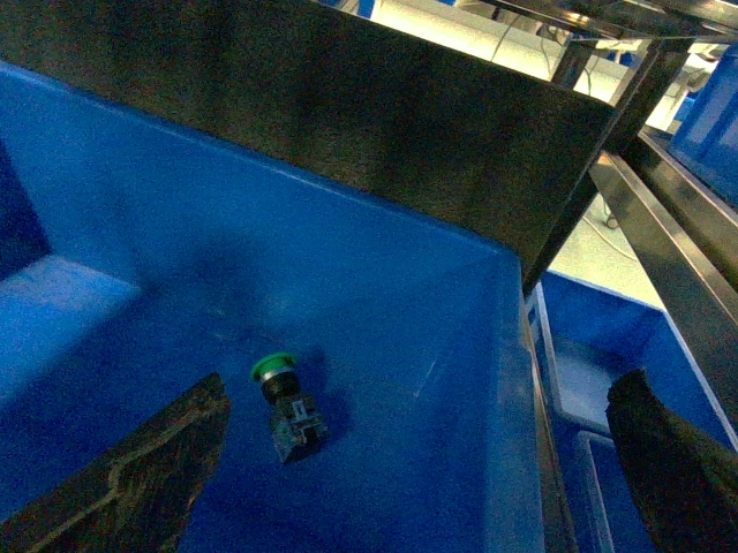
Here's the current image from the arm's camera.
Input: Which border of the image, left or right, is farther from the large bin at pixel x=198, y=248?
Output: Right
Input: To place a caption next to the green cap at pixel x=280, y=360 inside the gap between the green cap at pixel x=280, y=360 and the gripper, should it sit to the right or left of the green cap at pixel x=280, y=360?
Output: Right
